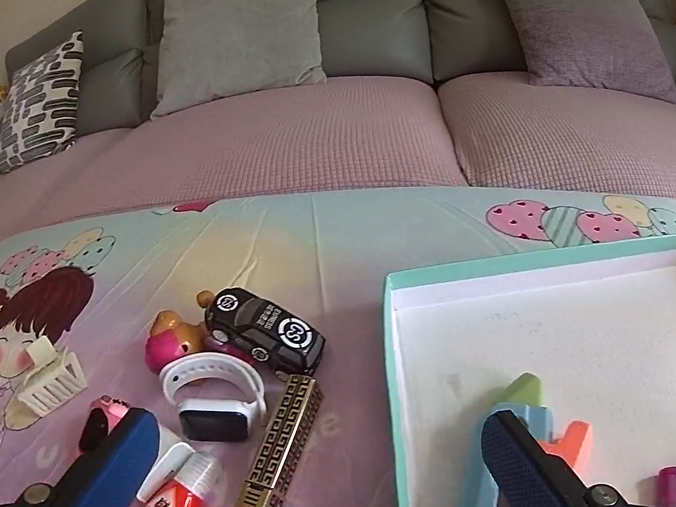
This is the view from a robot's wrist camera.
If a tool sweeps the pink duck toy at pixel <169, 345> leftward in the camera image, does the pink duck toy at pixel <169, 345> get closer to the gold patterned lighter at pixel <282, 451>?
No
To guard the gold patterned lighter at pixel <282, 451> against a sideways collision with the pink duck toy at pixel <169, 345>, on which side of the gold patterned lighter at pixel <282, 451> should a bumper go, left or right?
Left
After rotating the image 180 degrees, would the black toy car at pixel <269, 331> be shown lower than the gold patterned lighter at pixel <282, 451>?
Yes
